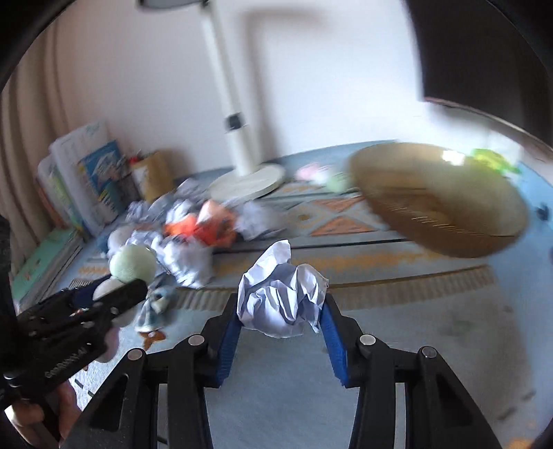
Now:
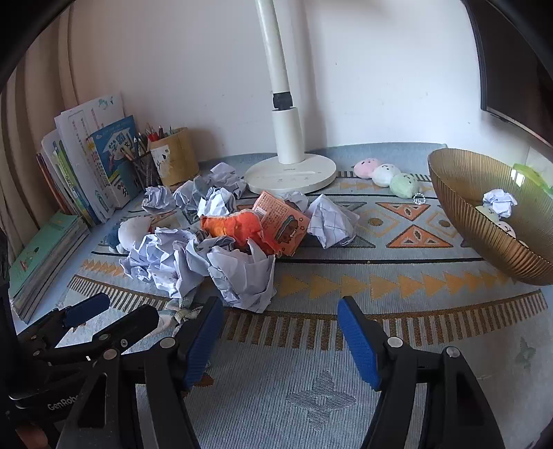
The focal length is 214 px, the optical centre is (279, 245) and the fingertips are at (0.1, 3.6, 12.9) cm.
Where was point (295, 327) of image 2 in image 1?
[224, 297]
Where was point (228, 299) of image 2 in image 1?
[179, 281]
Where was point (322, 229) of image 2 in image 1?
[245, 225]
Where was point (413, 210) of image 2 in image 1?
[343, 203]
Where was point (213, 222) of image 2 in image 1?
[172, 226]
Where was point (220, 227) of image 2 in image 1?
[176, 229]
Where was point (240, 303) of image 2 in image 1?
[187, 283]
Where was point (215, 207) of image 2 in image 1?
[179, 216]
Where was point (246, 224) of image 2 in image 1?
[191, 225]
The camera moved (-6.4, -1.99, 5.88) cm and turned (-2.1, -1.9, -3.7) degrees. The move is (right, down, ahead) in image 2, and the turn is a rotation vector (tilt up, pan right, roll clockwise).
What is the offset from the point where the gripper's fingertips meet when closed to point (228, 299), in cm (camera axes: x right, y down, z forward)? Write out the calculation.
Match in image 1: (179, 281)
Lens distortion: too large to triangulate
Estimated depth ≈ 16.0 cm
Right of the camera ≈ -4.0 cm
Down from the camera ≈ 4.3 cm
From the fingertips = (right, down, depth) − fingertips = (-4.0, 4.3, 16.0) − (0.1, 3.6, 12.9) = (-4.1, 0.7, 3.1) cm
If I closed now, would that point be between the fingertips? no
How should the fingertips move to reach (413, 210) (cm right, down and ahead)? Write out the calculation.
Match in image 1: (343, 203)
Lens distortion: too large to triangulate
Estimated depth ≈ 23.7 cm
Right of the camera ≈ 17.6 cm
Down from the camera ≈ -4.5 cm
From the fingertips = (right, down, depth) − fingertips = (17.6, -4.5, 23.7) − (0.1, 3.6, 12.9) = (17.5, -8.1, 10.8) cm
If I closed now, would that point be between the fingertips? no
